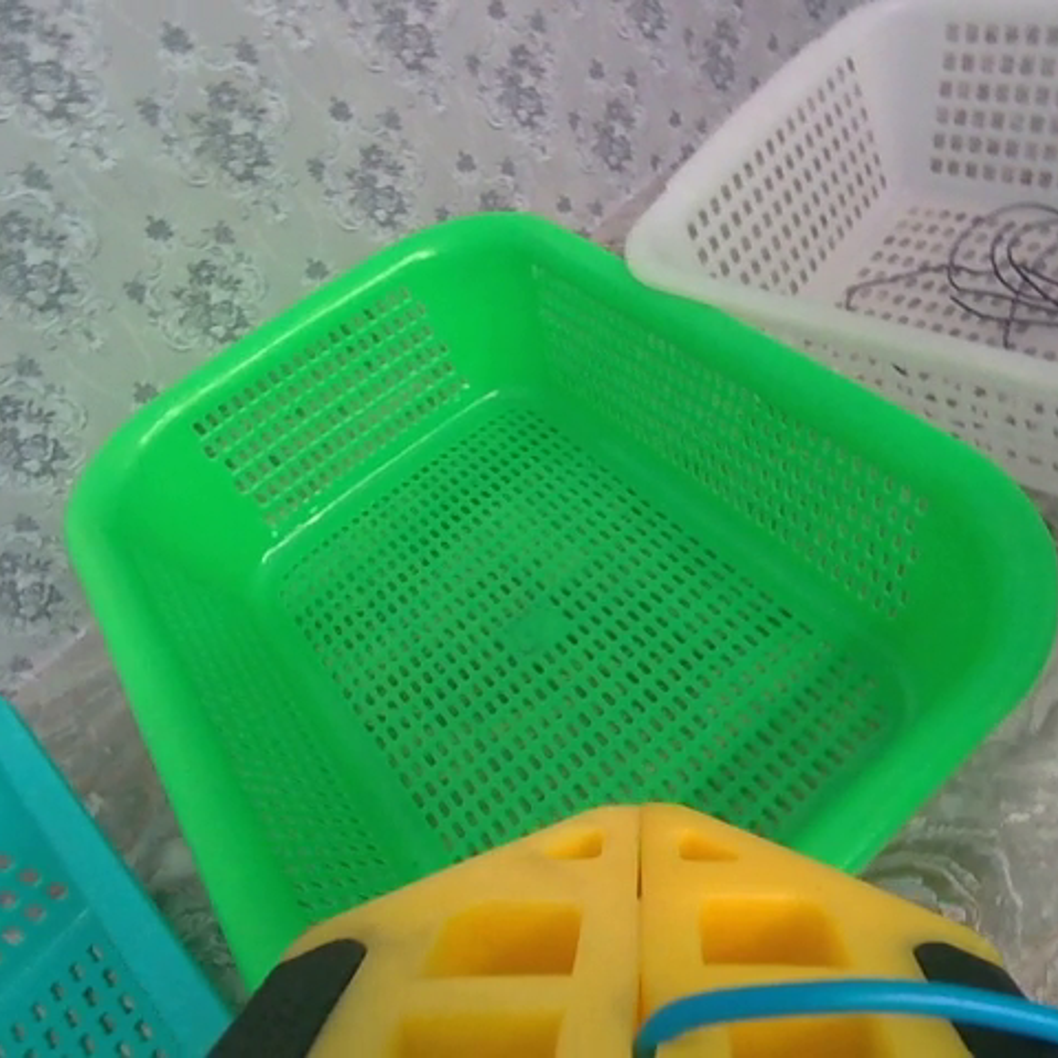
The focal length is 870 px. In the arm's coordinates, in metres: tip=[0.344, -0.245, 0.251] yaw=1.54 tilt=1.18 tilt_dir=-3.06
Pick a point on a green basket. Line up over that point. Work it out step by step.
Green basket: at (505, 545)
Where the gripper would land: below the picture
Gap right in the picture ≈ -0.122 m
Gap up in the picture ≈ 0.241 m
Picture right, in the arm's axes = (cos(yaw), sin(yaw)) = (cos(1.54), sin(1.54)) = (0.031, 1.000)
Picture up, in the arm's axes = (-sin(yaw), cos(yaw)) = (-1.000, 0.031)
Move = gap right × picture right + gap up × picture up = -0.122 × (0.031, 1.000) + 0.241 × (-1.000, 0.031) = (-0.245, -0.115) m
Target = tip + move = (0.344, -0.245) + (-0.245, -0.115) = (0.099, -0.360) m
Length of the move = √((-0.245)² + (-0.115)²) = 0.271 m
Already lined up (within 0.02 m)? 0.271 ≥ 0.02, so no
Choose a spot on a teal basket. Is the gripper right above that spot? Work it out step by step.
Teal basket: at (45, 957)
Where the gripper would land: below the picture
Gap right in the picture ≈ -0.306 m
Gap up in the picture ≈ 0.062 m
Picture right, in the arm's axes = (cos(yaw), sin(yaw)) = (cos(1.54), sin(1.54)) = (0.031, 1.000)
Picture up, in the arm's axes = (-sin(yaw), cos(yaw)) = (-1.000, 0.031)
Move = gap right × picture right + gap up × picture up = -0.306 × (0.031, 1.000) + 0.062 × (-1.000, 0.031) = (-0.071, -0.304) m
Target = tip + move = (0.344, -0.245) + (-0.071, -0.304) = (0.273, -0.549) m
Length of the move = √((-0.071)² + (-0.304)²) = 0.312 m
Lined up (within 0.02 m)? 0.312 ≥ 0.02, so no
